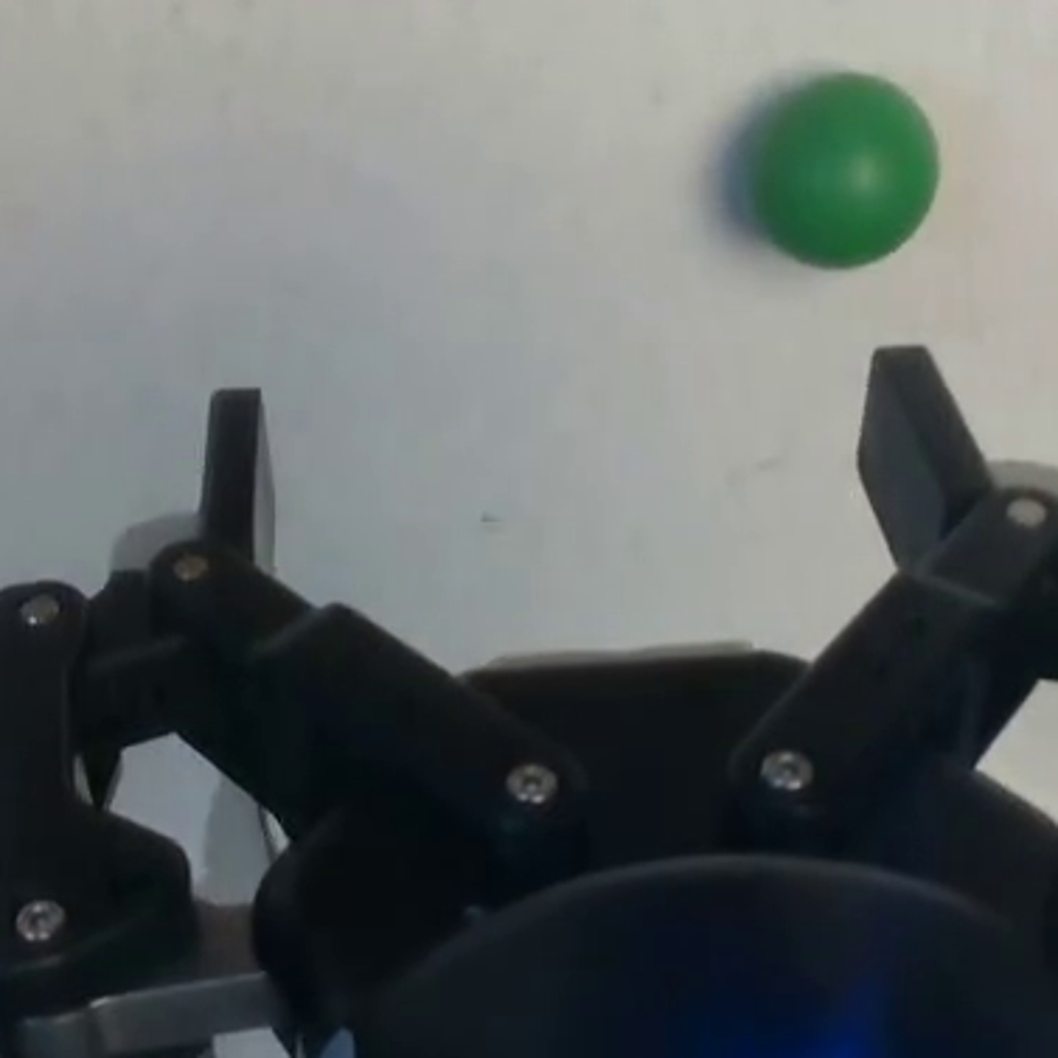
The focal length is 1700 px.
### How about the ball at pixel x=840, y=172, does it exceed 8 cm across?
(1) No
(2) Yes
1

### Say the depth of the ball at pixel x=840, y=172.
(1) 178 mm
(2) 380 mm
2

